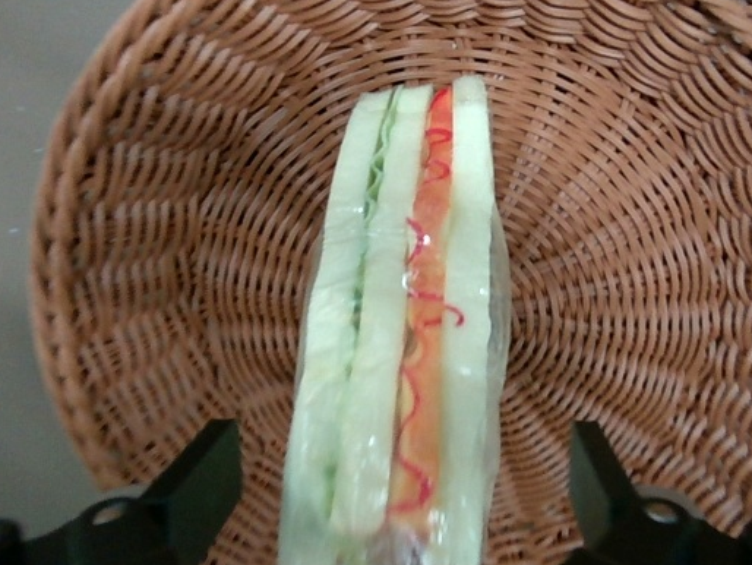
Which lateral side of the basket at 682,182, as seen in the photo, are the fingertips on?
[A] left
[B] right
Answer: A
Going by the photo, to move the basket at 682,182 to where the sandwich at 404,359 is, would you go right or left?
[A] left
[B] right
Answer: A
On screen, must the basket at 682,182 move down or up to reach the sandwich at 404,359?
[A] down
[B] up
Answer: A
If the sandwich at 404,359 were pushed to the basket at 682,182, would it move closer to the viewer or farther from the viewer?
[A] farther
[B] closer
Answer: A
